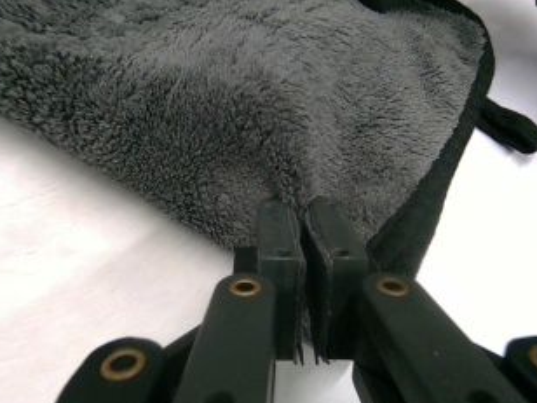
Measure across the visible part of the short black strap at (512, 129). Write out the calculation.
Actual span ≈ 1.6 cm
Edges: (506, 143), (520, 113)
Apparent span = √((520 - 506)² + (143 - 113)²) = 33 px
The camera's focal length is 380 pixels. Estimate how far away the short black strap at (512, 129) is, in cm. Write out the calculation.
Depth = focal length × actual span / apparent span = 380 × 1.6 / 33 = 18.4 cm
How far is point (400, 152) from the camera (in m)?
0.133
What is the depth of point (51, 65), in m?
0.098
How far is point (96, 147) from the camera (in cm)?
9.8
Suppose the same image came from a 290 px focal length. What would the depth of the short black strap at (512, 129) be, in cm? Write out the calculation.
Depth = focal length × actual span / apparent span = 290 × 1.6 / 33 = 14.1 cm
